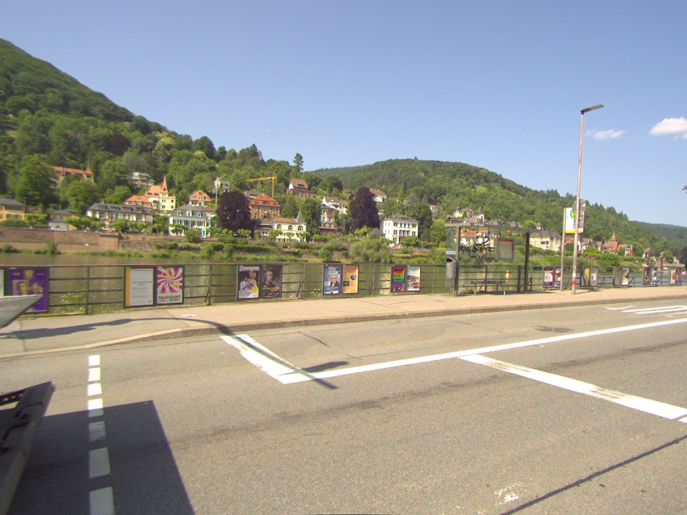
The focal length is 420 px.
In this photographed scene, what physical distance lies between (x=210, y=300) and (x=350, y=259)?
4.56 meters

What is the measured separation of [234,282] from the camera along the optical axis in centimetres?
1149

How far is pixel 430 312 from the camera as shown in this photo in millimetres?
10608

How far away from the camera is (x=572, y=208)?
17.8 metres

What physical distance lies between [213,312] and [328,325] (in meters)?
2.46

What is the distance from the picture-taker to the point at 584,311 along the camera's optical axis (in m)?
11.4

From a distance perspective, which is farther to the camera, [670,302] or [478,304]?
[670,302]

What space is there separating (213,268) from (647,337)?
975 centimetres

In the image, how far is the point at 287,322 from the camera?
8.86 meters

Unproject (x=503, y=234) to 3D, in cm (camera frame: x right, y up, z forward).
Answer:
(634, 87, 1663)

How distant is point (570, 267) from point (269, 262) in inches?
477

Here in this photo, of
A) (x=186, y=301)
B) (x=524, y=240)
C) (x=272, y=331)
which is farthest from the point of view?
(x=524, y=240)

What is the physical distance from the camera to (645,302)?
13790mm

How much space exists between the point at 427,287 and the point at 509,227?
13.1 feet

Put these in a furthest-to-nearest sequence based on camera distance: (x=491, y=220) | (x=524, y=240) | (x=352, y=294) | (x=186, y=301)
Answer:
1. (x=524, y=240)
2. (x=491, y=220)
3. (x=352, y=294)
4. (x=186, y=301)

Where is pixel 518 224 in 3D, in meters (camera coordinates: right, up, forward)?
(6.44, 1.18, 15.45)

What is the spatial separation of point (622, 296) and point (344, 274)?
1041 cm

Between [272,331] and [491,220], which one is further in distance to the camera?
[491,220]

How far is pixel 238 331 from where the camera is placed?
25.6 ft

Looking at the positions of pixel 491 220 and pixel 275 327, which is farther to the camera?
pixel 491 220

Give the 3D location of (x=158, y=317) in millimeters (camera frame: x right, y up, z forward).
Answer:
(-3676, -1142, 8477)

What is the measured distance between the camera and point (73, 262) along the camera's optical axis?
9194 mm

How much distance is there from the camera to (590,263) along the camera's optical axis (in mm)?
20135
